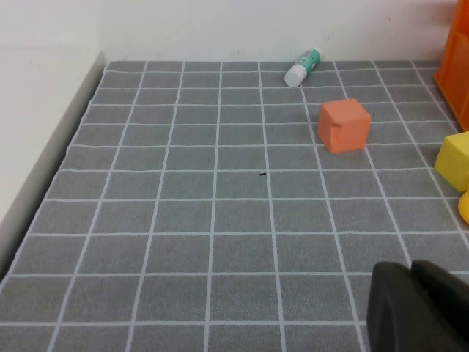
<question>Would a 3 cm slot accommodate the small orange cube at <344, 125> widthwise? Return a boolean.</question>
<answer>false</answer>
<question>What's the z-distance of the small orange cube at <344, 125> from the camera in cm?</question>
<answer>41.8</answer>
